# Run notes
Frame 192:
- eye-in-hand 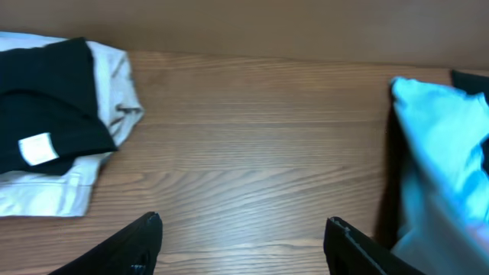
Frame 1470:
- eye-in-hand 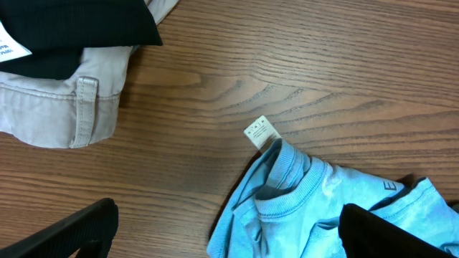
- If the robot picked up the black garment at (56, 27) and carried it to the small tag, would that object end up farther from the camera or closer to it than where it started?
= farther
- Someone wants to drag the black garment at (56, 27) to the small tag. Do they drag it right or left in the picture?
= right
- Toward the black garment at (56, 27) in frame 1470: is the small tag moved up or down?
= up
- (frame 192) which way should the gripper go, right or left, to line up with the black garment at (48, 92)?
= left
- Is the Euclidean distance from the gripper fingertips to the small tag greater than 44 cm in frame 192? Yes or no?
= No.
